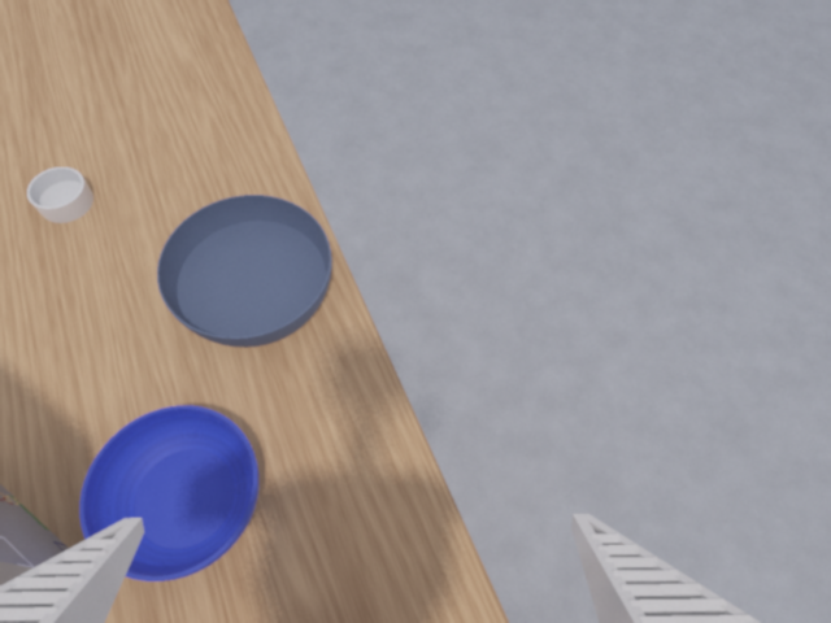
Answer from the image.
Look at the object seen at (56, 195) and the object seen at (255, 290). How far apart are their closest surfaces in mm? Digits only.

75

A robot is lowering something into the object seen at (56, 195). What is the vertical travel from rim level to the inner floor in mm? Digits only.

11

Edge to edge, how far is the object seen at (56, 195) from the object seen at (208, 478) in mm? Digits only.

161

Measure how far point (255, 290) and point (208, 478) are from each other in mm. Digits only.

112

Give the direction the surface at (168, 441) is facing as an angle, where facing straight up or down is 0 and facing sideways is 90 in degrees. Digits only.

37

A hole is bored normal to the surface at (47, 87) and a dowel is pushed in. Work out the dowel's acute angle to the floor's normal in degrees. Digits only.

0

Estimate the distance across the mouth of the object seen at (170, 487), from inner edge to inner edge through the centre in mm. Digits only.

78

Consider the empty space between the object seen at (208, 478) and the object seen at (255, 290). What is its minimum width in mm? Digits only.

40

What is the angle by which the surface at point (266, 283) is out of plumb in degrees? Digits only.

90

